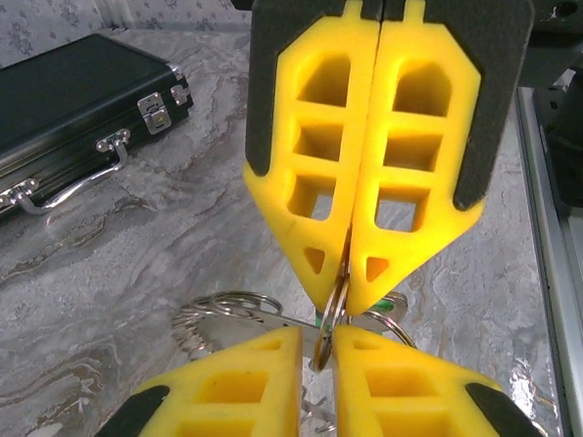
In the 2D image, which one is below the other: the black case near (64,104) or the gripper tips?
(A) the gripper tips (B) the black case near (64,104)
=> A
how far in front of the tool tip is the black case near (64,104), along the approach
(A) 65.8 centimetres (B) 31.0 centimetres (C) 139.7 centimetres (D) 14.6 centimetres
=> B
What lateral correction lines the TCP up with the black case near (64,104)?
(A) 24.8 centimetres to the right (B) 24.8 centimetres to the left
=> B
